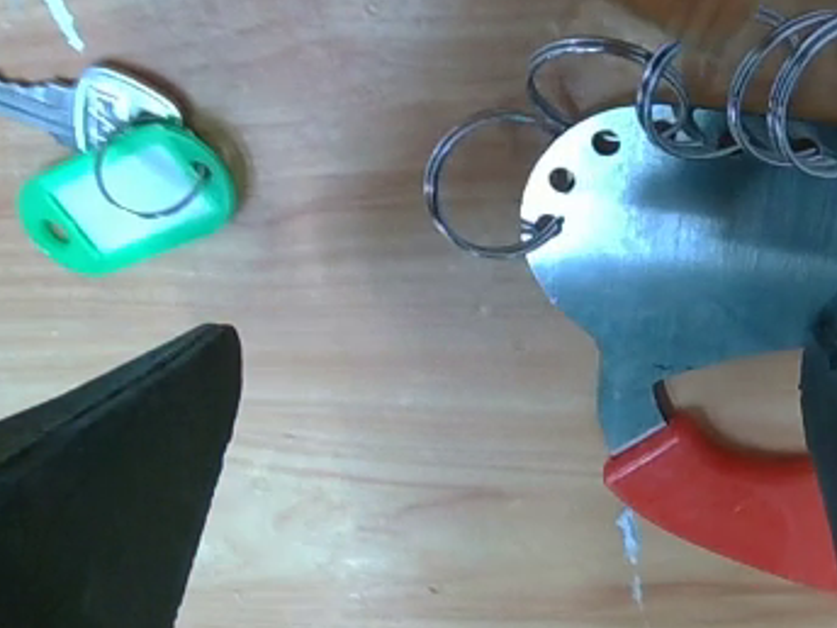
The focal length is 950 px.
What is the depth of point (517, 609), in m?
0.198
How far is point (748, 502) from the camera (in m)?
0.168
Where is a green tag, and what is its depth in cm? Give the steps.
Position in the image: (103, 210)
Edges: (103, 150), (154, 255)
Span in pixels = sqrt((154 - 103)^2 + (255 - 150)^2) = 117 px
Physical span: about 2.1 cm
Depth = focal length * physical span / span in pixels = 950 * 2.1 / 117 = 17.1 cm
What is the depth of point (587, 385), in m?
0.166
